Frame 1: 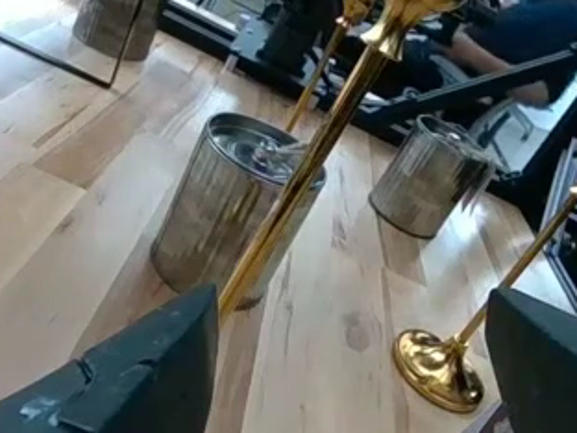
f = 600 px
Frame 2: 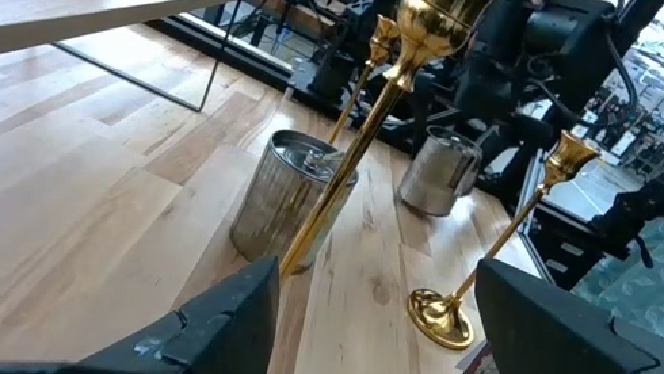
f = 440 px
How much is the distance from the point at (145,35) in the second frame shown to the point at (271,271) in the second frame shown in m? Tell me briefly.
Roughly 0.679 m.

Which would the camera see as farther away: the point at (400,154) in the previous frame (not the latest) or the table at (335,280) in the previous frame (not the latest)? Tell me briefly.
That's the point at (400,154) in the previous frame (not the latest).

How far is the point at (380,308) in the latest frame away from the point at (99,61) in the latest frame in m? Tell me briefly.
Roughly 0.432 m.

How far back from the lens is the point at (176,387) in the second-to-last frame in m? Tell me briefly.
Somewhere near 0.081 m.

